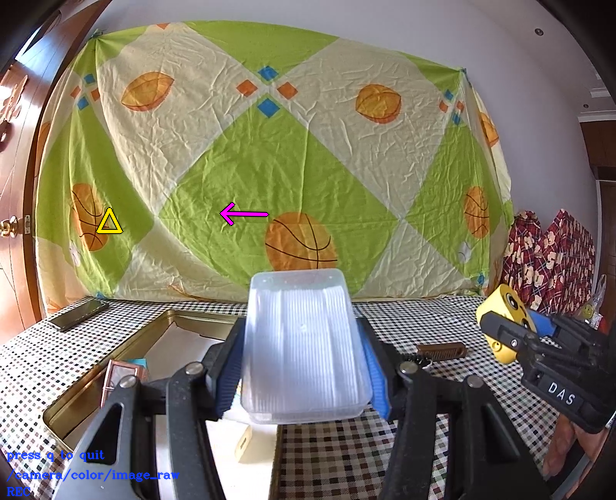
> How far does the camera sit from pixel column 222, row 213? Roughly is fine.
17 in
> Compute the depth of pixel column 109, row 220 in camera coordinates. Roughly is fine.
15 in
